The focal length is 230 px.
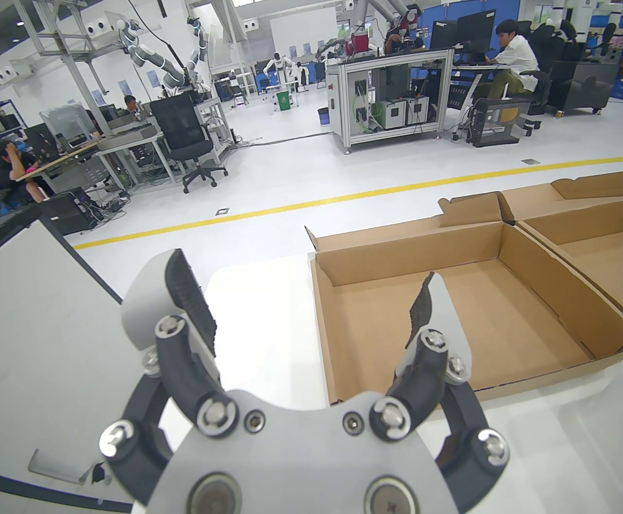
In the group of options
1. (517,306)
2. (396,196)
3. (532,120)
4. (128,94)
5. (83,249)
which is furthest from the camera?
(128,94)

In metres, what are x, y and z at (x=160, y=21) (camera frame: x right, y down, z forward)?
(-2.038, -3.398, 2.978)

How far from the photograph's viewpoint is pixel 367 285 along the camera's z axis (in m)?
0.391

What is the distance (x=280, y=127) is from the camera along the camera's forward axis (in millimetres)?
4334

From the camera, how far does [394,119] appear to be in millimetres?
2717

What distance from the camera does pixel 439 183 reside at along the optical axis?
2.022m

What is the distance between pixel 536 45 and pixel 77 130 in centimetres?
569.9

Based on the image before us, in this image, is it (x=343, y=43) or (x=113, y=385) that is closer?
(x=113, y=385)

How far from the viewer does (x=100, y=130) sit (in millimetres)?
3187

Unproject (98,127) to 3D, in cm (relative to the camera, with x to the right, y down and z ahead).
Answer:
(-301.2, -195.0, 317.8)

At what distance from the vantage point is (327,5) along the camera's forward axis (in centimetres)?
448.5

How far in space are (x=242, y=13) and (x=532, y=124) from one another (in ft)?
20.174

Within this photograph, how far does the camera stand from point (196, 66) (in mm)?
3639

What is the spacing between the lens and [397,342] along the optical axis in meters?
0.306

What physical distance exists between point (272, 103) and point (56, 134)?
4707mm

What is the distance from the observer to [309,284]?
436mm

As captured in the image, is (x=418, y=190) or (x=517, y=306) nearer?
(x=517, y=306)

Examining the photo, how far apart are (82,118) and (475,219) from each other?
4641mm

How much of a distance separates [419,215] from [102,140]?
397.5 cm

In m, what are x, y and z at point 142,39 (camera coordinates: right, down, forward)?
(-2.206, -3.016, 2.883)

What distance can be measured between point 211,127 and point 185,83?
0.635 metres

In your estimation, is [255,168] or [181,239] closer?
[181,239]

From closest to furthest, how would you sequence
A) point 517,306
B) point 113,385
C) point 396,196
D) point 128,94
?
1. point 517,306
2. point 113,385
3. point 396,196
4. point 128,94
